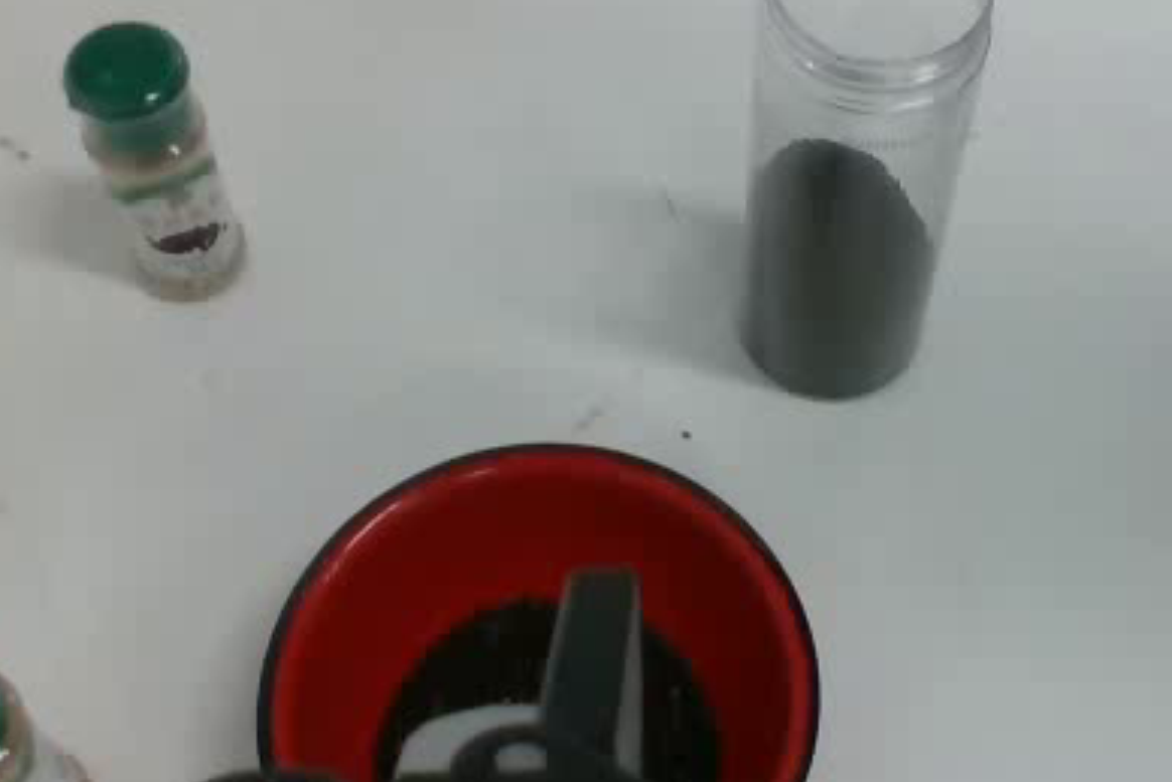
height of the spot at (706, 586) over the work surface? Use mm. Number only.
37
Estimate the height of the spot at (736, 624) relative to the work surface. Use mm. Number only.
37
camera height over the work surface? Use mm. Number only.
548
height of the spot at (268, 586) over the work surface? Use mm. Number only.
0
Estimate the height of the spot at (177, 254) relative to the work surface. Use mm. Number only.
27
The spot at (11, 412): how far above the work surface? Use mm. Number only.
0
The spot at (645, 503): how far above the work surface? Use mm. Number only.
53
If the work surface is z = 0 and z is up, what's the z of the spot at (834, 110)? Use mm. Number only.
156
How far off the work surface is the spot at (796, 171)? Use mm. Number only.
123
